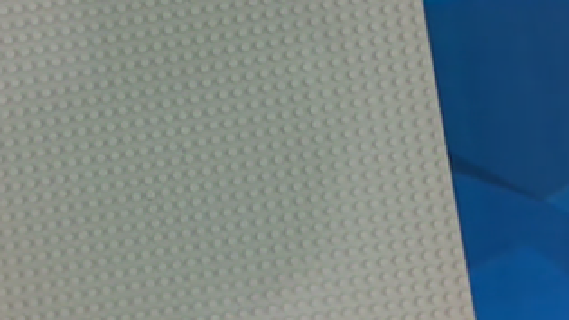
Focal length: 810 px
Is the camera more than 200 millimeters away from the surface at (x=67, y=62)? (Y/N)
Y
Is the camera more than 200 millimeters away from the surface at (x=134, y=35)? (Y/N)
Y
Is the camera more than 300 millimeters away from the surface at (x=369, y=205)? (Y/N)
Y
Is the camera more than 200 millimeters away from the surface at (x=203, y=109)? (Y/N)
Y
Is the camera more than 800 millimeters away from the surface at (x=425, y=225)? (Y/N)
N
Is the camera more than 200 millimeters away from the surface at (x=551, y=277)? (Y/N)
Y
